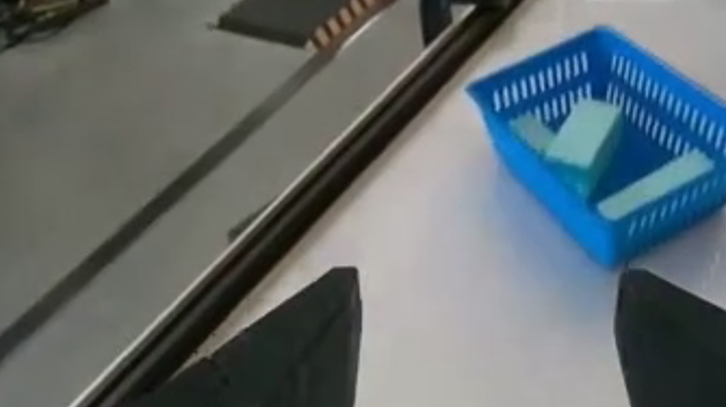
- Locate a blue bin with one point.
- (x=616, y=141)
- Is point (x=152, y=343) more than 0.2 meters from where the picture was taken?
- yes
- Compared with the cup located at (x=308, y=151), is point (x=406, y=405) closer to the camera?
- I can't find the cup in this picture.
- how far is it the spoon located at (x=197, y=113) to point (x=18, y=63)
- I'd need a view that shows the spoon, and this one doesn't.
